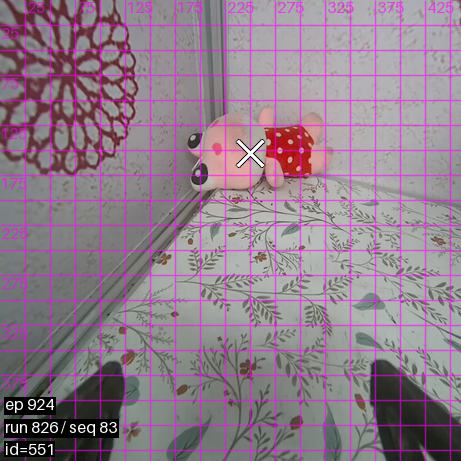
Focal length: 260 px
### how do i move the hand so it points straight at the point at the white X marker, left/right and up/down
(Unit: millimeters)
right: 5 mm, then up: 17 mm

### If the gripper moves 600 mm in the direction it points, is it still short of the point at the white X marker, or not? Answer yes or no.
no

